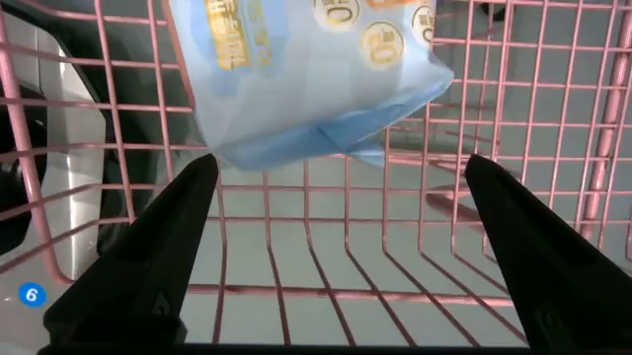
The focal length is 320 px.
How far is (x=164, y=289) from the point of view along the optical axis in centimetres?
8.0

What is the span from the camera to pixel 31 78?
51.2cm

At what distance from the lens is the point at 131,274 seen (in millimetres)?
72

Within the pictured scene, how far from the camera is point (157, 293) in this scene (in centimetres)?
7.6
